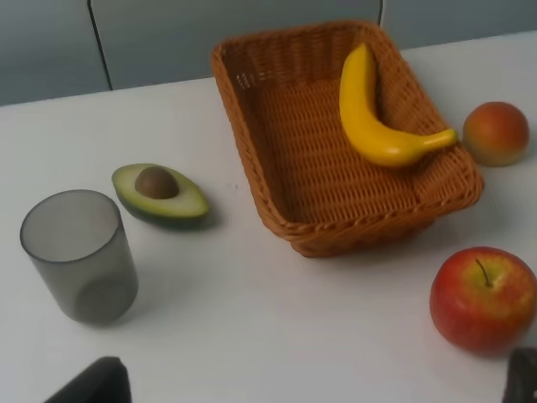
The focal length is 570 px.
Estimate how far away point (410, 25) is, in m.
0.80
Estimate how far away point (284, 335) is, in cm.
47.1
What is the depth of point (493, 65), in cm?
71.8
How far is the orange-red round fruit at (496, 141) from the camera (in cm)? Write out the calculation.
True span ≈ 6.6 cm
Opposite edges: (496, 102), (496, 166)
Apparent span = 166 − 102 = 64 px
Depth = focal length × true span ÷ apparent span = 570 × 6.6 ÷ 64 = 58.8 cm
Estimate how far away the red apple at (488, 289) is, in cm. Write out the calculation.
True span ≈ 8.1 cm
Opposite edges: (460, 347), (507, 252)
Apparent span = √((507 − 460)² + (347 − 252)²) = 106 px
Depth = focal length × true span ÷ apparent span = 570 × 8.1 ÷ 106 = 43.6 cm
